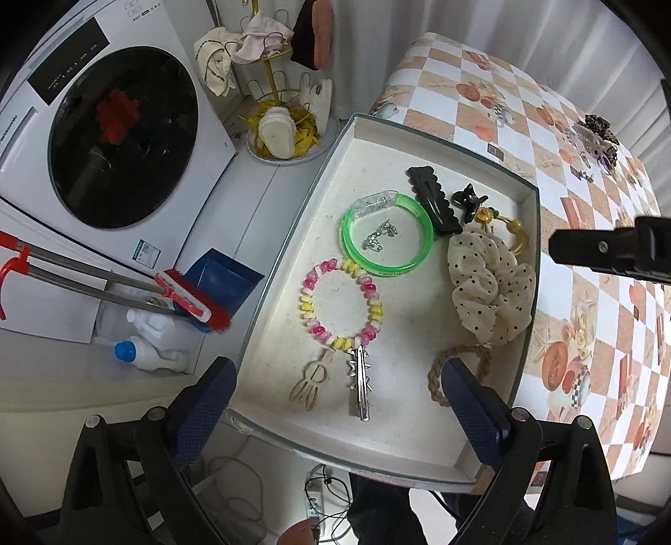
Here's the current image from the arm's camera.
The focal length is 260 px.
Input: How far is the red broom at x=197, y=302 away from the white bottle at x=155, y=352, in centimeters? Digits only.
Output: 21.6
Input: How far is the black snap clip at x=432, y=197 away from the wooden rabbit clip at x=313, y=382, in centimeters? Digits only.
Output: 19.6
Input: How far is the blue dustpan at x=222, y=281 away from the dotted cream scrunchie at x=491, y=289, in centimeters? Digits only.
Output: 80.7
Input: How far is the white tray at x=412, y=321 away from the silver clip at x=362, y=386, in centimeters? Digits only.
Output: 6.6
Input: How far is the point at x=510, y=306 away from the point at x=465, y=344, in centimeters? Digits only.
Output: 5.1
